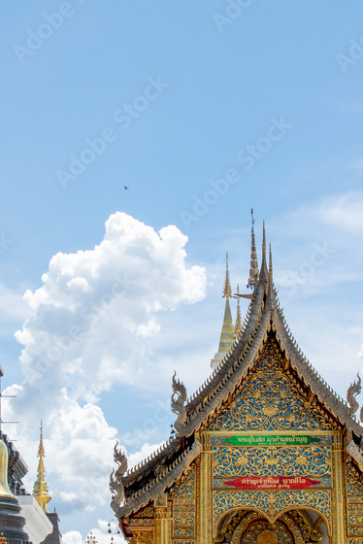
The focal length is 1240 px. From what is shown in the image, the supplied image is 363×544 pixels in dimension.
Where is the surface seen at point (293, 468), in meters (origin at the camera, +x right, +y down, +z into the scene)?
(2.28, 4.00, 25.14)

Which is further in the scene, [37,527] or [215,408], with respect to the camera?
[37,527]

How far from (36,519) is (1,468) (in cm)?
861

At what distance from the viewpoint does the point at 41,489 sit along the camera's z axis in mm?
71861

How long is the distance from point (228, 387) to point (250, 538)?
12.4 ft

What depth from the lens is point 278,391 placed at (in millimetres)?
25754

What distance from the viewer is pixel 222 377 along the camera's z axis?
25.6 meters

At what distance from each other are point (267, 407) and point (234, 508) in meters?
2.23

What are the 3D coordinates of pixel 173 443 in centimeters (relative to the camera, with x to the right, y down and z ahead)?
(-17, 357, 2578)

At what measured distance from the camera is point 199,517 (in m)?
24.8

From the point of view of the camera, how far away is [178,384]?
2550cm

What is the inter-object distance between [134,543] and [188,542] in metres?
1.12

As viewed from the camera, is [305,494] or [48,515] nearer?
[305,494]

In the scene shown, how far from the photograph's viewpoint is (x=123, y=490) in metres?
24.8

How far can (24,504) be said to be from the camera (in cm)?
5503

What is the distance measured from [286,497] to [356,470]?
1.54 m

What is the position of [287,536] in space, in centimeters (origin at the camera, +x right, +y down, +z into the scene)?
(231, 574, 2677)

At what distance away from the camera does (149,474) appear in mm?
25663

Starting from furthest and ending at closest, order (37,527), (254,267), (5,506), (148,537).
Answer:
(37,527)
(5,506)
(254,267)
(148,537)

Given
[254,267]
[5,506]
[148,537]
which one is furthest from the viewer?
[5,506]

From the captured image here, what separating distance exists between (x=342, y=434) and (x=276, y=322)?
8.78ft

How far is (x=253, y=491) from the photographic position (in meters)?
24.9

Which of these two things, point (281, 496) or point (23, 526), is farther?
point (23, 526)
